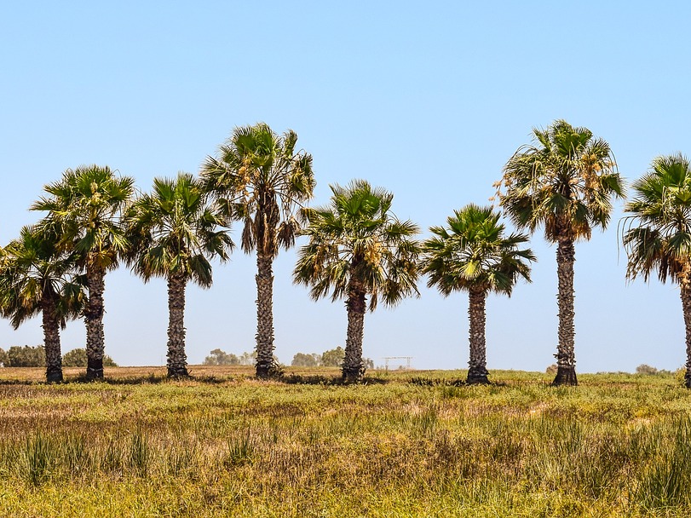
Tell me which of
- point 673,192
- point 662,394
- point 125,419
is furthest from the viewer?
point 673,192

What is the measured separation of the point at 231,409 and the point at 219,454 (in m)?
11.1

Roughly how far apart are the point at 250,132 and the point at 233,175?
245 cm

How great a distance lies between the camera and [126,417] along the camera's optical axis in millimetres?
22678

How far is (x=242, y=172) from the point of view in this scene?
43.2 m

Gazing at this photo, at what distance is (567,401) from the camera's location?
89.5ft

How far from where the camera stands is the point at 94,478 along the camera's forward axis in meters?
12.2

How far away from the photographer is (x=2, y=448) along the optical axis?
47.1ft

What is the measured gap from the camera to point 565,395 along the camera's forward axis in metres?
31.0

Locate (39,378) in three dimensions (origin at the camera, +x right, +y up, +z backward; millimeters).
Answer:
(-16865, -6606, -47194)

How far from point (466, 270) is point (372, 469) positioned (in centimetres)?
2872

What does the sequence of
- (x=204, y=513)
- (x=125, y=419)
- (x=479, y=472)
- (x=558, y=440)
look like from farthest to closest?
(x=125, y=419) > (x=558, y=440) > (x=479, y=472) > (x=204, y=513)

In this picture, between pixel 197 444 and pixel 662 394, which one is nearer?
pixel 197 444

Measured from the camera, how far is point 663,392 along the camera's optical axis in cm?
3289

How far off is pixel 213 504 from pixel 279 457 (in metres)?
3.19

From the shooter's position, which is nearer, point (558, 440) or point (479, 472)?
point (479, 472)

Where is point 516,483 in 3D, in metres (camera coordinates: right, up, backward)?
(2.29, -3.02, -11.87)

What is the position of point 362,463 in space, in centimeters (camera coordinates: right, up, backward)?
(26, -313, -1335)

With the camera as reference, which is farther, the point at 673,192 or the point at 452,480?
the point at 673,192

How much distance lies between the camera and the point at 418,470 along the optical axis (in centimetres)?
1277

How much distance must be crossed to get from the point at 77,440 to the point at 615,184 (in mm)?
32690

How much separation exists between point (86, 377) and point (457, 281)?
19.0 metres

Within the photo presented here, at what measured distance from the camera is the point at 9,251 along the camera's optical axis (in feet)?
144
